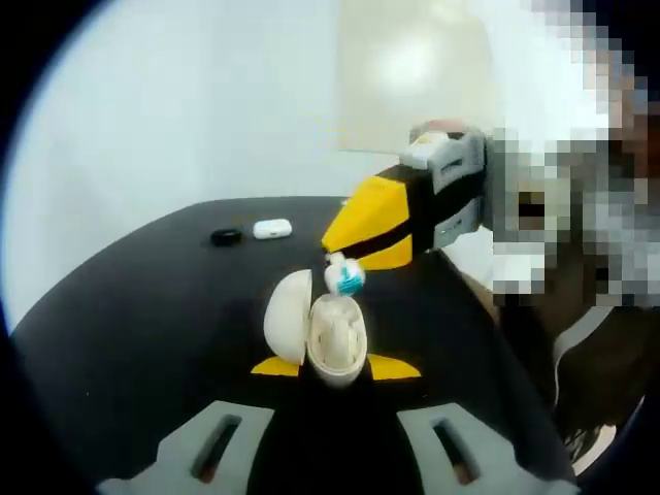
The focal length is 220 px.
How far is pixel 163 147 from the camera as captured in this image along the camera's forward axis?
1.377ft

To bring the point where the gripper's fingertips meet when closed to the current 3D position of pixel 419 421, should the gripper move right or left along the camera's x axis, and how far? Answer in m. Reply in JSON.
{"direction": "right", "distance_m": 0.029}

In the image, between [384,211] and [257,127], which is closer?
[384,211]

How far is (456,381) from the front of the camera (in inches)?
3.89

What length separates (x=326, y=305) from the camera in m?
0.100

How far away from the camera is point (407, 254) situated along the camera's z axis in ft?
0.387

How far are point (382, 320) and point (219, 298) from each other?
0.461 feet

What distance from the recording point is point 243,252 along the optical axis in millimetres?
265

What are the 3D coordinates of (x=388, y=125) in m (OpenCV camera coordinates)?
(0.156, -0.394, 0.575)

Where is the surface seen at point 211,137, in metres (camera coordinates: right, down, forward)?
(-0.422, -0.391, 0.569)

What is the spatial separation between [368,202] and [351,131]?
60.2cm

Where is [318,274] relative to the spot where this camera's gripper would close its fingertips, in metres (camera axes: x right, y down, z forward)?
(-0.017, -0.030, 0.092)

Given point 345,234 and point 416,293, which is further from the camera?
point 416,293

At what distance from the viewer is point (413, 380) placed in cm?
7.7

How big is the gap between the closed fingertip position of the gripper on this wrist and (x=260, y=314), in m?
0.067

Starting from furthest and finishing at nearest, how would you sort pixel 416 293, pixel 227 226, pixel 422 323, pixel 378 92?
pixel 378 92 → pixel 227 226 → pixel 416 293 → pixel 422 323

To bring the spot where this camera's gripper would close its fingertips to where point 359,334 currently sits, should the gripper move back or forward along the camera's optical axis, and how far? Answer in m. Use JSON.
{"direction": "back", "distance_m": 0.030}

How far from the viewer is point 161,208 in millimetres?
478

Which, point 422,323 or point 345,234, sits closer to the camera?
point 345,234

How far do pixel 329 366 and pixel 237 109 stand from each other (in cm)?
75.1

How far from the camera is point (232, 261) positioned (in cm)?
24.2

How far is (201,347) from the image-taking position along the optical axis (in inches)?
4.68

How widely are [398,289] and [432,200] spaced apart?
0.349 feet

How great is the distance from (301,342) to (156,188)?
65.0cm

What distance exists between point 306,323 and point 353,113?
65.5cm

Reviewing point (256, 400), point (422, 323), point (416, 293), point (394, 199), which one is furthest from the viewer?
point (416, 293)

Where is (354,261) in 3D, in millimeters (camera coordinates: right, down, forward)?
(8, 3, 98)
